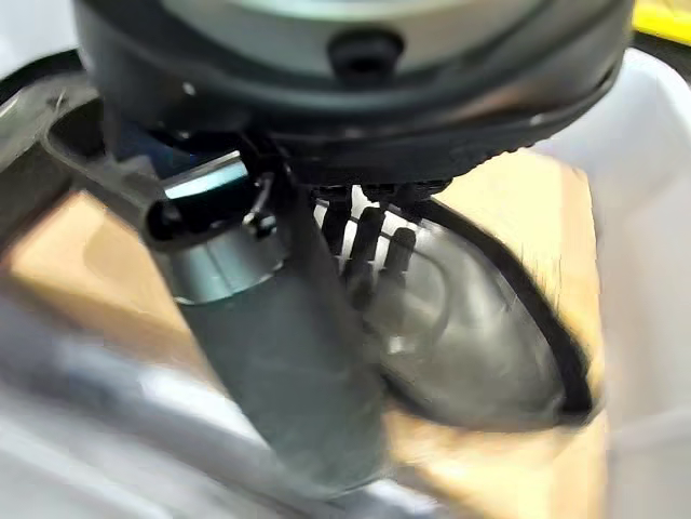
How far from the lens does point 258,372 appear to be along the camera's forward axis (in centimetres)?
7.0

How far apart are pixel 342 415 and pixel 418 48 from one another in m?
0.078

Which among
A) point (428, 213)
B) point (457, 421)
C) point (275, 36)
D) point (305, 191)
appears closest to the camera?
point (275, 36)

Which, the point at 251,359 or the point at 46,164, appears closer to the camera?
the point at 251,359

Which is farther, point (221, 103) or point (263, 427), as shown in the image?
point (263, 427)

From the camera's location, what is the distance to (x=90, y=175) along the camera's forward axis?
0.443 feet

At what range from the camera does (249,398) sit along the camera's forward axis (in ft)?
0.244

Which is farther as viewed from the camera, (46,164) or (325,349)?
(46,164)

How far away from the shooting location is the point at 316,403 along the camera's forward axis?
78 millimetres

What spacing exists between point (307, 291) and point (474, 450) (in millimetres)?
122

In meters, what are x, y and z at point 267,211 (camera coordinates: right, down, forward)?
(-0.014, -0.010, 0.057)

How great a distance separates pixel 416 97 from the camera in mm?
49

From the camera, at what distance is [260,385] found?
0.073 m

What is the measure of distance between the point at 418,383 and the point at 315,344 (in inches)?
3.42

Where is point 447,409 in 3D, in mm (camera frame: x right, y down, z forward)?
(43, 58, 137)

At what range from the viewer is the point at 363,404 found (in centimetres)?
8.4

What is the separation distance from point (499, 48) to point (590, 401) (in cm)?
17.1

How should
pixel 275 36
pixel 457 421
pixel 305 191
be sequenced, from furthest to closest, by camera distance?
pixel 457 421 → pixel 305 191 → pixel 275 36

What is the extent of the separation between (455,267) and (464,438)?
3.10 inches

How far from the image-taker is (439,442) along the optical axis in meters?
0.137

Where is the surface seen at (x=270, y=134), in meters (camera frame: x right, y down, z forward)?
(-0.013, -0.023, 0.055)

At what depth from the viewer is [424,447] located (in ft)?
0.446

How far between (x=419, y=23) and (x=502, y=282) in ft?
0.485
